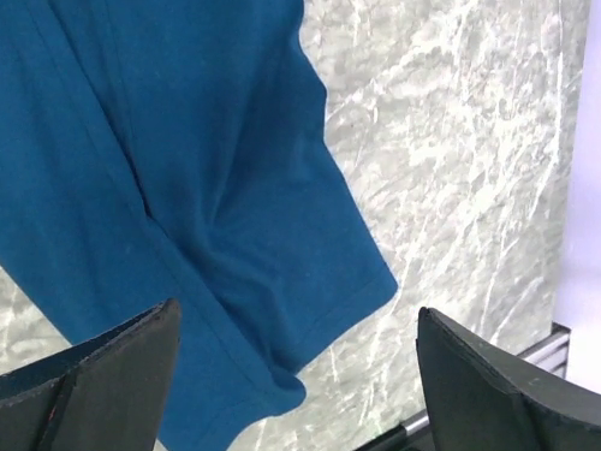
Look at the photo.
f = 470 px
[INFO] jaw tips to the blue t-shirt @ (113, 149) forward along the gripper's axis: 4.3 in
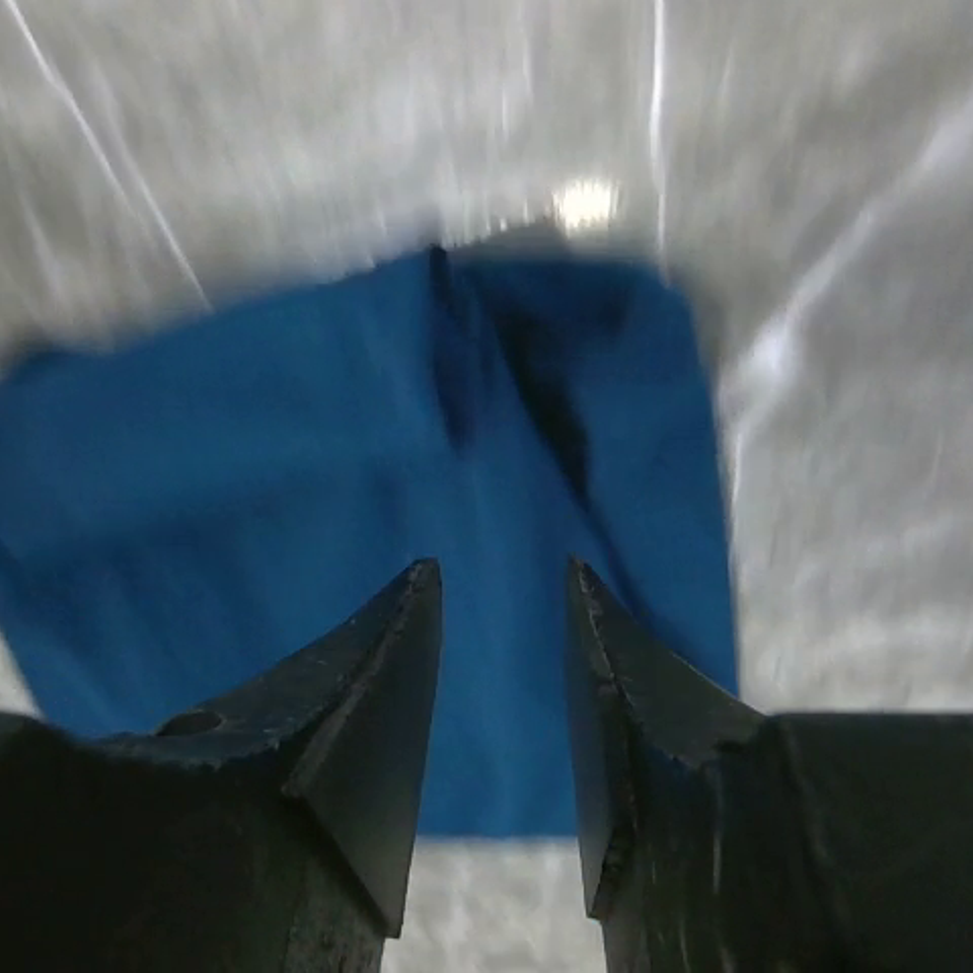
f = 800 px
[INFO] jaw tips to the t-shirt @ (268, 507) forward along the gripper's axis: 2.4 in
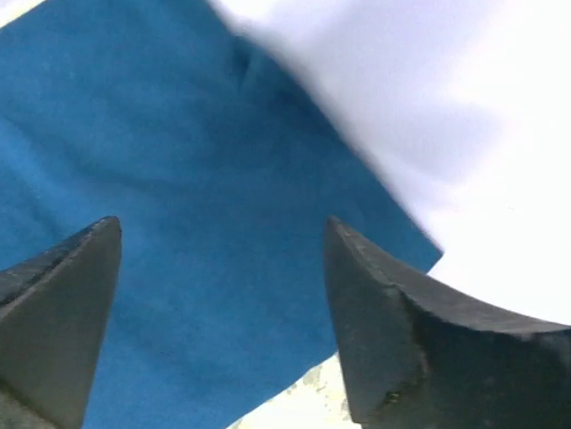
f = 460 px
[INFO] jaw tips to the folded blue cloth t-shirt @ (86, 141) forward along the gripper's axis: 3.2 in
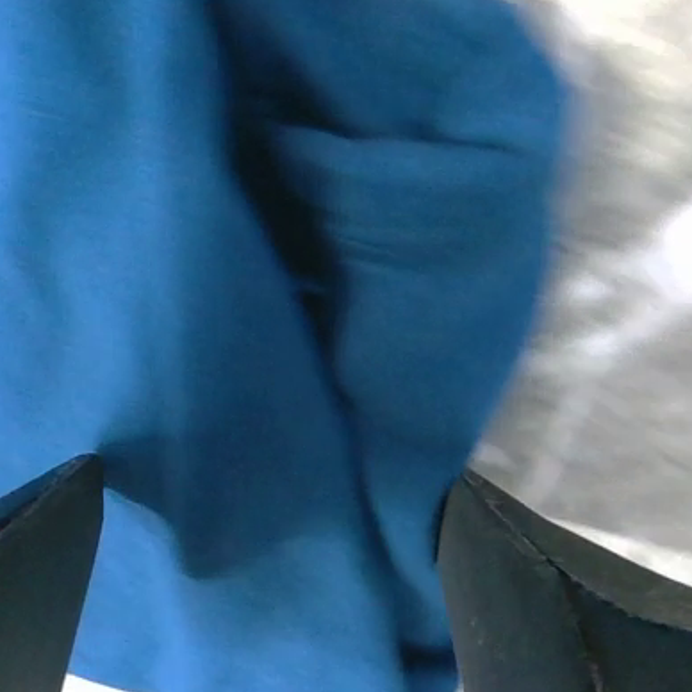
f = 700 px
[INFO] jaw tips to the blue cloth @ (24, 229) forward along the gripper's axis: 0.4 in
